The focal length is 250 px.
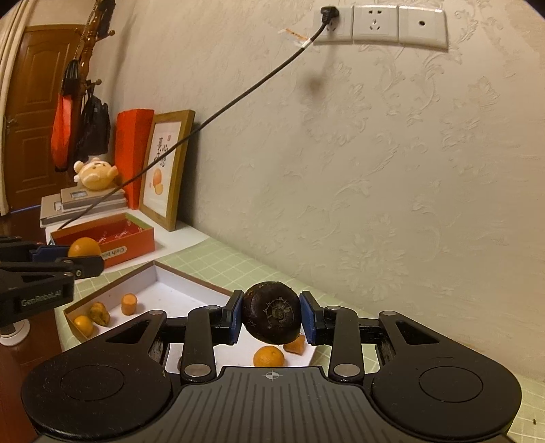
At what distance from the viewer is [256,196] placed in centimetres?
58.7

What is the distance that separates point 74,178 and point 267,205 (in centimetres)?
83.9

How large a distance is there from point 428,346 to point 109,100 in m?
1.78

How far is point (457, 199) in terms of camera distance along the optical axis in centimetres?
32.5

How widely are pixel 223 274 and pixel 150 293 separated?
158 millimetres

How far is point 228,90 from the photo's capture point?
0.57 metres

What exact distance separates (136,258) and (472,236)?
0.68 meters

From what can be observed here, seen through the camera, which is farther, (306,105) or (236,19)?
(236,19)

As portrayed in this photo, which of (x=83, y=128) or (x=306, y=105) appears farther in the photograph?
(x=83, y=128)

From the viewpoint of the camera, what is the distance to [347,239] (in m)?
0.47

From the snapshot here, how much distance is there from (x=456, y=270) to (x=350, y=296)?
0.22m

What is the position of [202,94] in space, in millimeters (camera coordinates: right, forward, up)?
(-200, 630, 403)

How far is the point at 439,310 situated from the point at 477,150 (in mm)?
283

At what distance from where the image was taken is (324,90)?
42.1 cm

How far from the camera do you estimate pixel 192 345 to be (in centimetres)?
6.9

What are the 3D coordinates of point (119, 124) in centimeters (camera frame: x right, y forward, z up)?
(-62.1, 82.3, 45.0)

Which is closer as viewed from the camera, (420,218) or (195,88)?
(420,218)

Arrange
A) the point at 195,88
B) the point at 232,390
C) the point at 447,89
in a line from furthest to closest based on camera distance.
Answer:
the point at 195,88, the point at 447,89, the point at 232,390

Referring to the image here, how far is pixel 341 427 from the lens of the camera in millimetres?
38

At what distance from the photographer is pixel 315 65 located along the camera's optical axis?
1.362ft

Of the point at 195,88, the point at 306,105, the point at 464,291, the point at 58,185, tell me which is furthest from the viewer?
the point at 58,185

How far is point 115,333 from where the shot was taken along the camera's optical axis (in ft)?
0.23

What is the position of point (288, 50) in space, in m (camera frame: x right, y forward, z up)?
(0.033, 0.439, 0.394)
